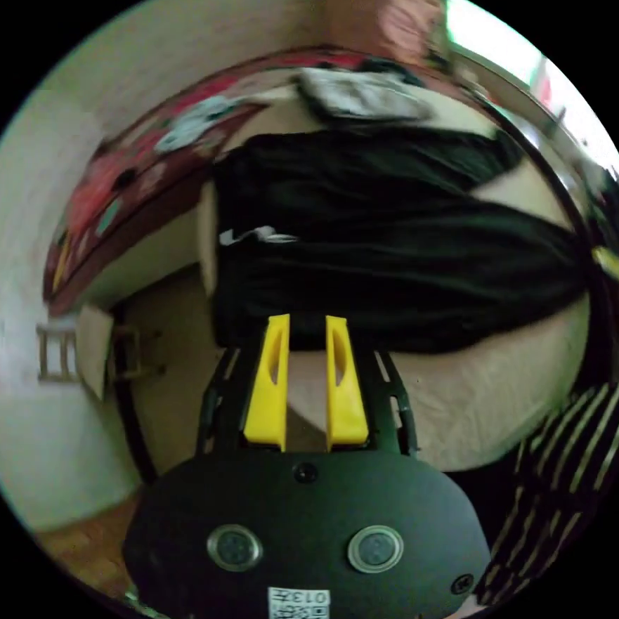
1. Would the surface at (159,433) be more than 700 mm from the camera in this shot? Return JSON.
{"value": true}
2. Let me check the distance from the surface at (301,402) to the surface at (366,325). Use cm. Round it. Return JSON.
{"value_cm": 15}
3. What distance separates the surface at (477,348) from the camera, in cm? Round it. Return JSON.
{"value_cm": 27}
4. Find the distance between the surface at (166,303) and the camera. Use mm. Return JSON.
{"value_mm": 1375}
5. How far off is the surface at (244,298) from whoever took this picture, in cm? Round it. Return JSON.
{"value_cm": 30}
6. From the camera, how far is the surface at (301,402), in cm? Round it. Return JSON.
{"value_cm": 28}
